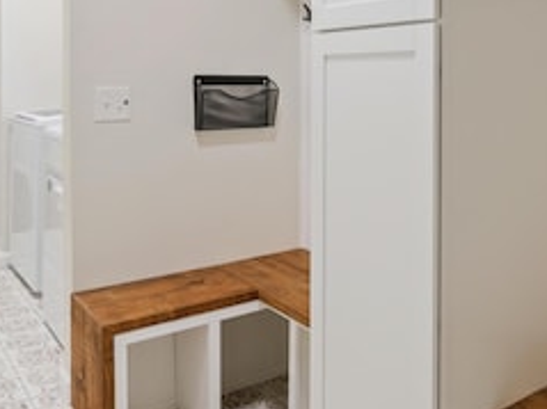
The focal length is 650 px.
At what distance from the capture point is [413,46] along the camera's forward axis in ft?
4.42

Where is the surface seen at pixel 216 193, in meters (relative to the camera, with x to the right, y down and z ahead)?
(-0.22, -0.06, 2.73)

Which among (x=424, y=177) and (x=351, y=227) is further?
(x=351, y=227)

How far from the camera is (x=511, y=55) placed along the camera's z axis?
1414mm

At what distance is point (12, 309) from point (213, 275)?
1.56m

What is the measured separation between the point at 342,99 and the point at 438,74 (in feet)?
1.16

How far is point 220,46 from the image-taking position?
2.64m

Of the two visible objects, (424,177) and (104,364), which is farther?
(104,364)

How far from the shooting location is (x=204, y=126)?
8.66ft

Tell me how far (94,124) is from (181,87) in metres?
0.35

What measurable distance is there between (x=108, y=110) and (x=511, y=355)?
5.34 feet

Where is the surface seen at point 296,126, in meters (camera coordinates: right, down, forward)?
(0.11, -0.36, 2.88)

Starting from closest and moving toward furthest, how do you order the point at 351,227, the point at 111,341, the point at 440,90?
the point at 440,90 → the point at 351,227 → the point at 111,341

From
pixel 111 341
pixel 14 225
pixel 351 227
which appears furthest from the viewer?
pixel 14 225

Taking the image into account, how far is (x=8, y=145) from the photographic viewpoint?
4195mm

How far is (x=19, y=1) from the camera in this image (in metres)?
4.10

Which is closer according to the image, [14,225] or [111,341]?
[111,341]

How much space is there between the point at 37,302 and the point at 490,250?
2.93 metres

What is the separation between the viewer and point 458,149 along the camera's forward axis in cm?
136

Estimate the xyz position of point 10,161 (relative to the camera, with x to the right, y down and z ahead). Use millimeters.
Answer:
(-1538, -297, 4162)

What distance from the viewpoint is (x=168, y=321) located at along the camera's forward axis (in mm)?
2322

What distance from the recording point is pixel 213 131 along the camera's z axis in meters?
2.68

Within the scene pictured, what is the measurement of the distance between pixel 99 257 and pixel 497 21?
1.72 meters
